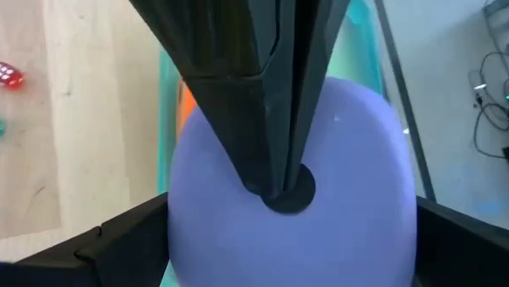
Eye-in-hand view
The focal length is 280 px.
What's the gripper-frame vertical offset between the gripper's line and the red die at (x=3, y=73)? Answer in a sentence.
Answer:
On the wrist cam picture, the red die at (x=3, y=73) is away from where the fingers aim, vertically, by 1.5 in up.
How much further along its pointing direction must the tool tip go to reach the level of the red die at (x=3, y=73)? Answer in a sentence.
Answer:
The approach-axis offset between the TCP and the red die at (x=3, y=73) is 4.0 in.
left or right of the gripper, the red die at (x=3, y=73)? Answer in a sentence.
Answer:
In this image, the red die at (x=3, y=73) sits on the gripper's left.
